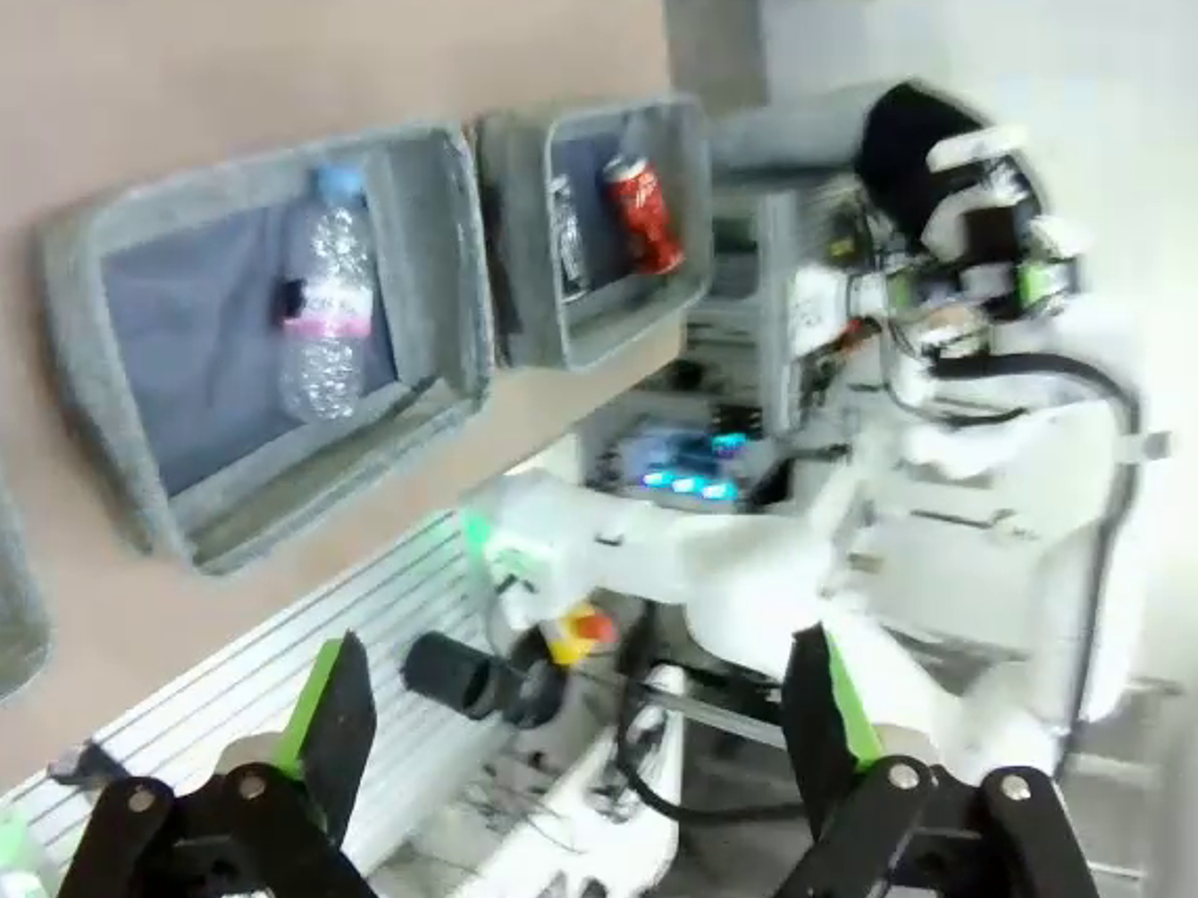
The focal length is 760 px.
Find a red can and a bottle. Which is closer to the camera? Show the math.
Red can: pixel (633, 181), depth ≈ 73.6 cm
Bottle: pixel (329, 243), depth ≈ 47.1 cm
Comparison: 47.1 < 73.6
Closer: bottle
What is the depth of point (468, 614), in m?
0.951
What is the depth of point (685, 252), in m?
0.825
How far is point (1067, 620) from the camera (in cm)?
57.4
